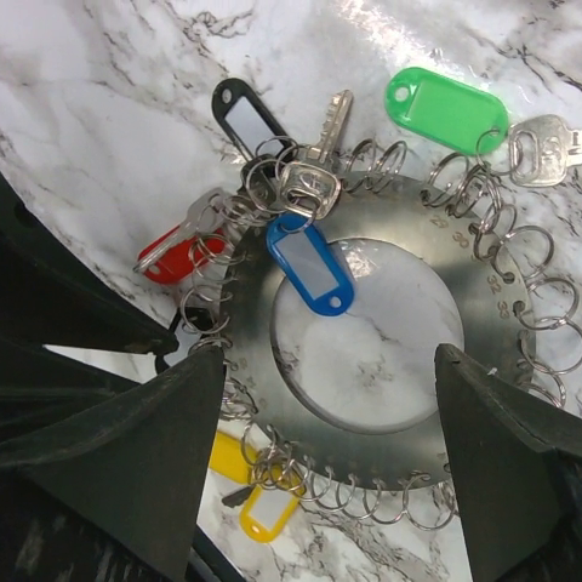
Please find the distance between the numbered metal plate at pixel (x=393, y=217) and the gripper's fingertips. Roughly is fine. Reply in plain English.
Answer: Straight-line range from the fingertips to the numbered metal plate at pixel (x=393, y=217): 73 millimetres.
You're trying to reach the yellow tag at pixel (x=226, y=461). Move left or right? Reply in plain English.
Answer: To reach the yellow tag at pixel (x=226, y=461), the hand has to go left.
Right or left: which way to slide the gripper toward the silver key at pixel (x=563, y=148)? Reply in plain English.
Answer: The side of the gripper that the silver key at pixel (x=563, y=148) is on is the right.
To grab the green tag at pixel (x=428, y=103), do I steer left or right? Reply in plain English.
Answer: The side of the gripper that the green tag at pixel (x=428, y=103) is on is the right.
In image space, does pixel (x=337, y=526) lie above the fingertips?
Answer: No.
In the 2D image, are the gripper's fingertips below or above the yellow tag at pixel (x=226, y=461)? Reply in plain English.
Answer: In the 2D image, the gripper's fingertips are above the yellow tag at pixel (x=226, y=461).
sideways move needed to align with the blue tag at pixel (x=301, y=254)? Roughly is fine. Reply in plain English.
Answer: Taken left-right from the claw, the blue tag at pixel (x=301, y=254) is located 13 millimetres left.
